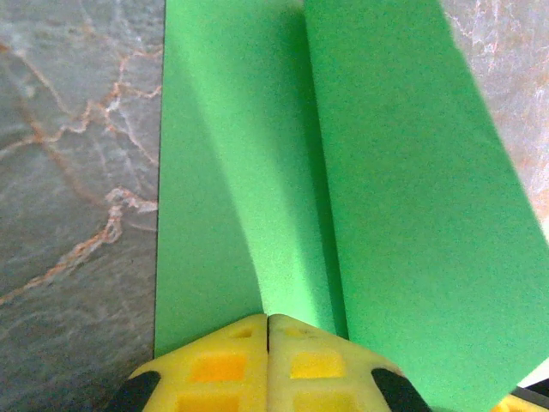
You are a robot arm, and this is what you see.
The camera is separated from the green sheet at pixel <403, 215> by 7.3 cm.
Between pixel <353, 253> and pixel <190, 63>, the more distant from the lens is pixel <353, 253>.
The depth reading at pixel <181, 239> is 6.9 cm.
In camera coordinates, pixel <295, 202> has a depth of 9.0 cm.
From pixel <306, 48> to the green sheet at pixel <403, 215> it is 4.7 cm.
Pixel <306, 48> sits 8.3 cm from the camera.
